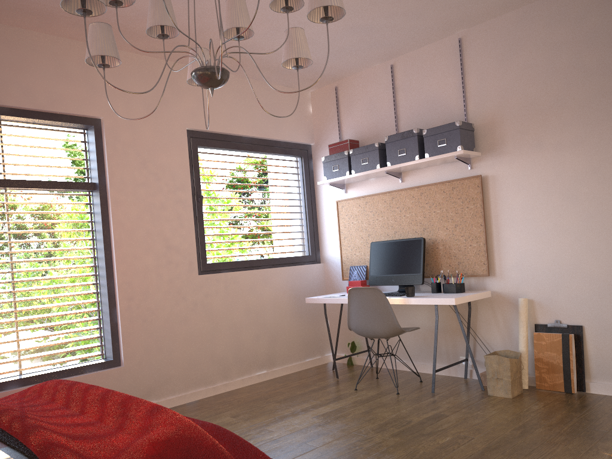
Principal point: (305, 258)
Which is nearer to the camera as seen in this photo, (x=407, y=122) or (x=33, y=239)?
(x=33, y=239)

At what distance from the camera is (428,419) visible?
11.6ft

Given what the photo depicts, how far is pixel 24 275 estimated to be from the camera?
12.5 ft

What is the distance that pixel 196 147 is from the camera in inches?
186

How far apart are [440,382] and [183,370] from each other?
217 cm

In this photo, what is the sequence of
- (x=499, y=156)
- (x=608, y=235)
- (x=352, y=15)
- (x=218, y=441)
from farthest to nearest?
(x=499, y=156), (x=352, y=15), (x=608, y=235), (x=218, y=441)

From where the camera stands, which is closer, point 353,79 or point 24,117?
point 24,117

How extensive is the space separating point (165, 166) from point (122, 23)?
1.14 m

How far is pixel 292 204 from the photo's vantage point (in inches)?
218

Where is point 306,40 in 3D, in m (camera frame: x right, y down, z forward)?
(0.00, -1.10, 2.69)

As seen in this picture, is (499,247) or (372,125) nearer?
(499,247)

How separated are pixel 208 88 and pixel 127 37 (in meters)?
2.12

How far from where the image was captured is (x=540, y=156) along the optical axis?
400cm

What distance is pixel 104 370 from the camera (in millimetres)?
4023

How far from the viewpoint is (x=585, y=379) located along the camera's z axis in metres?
3.87

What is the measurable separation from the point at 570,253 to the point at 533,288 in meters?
0.39

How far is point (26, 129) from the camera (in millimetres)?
3877

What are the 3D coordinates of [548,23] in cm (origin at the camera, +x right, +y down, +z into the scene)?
(179, -173, 390)

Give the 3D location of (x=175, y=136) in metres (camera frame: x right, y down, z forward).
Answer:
(-1.12, -1.04, 4.53)

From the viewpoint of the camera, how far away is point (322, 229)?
5695 mm

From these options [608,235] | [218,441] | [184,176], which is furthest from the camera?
[184,176]

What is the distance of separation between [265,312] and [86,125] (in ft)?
7.44

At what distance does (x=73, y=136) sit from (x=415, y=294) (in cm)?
305
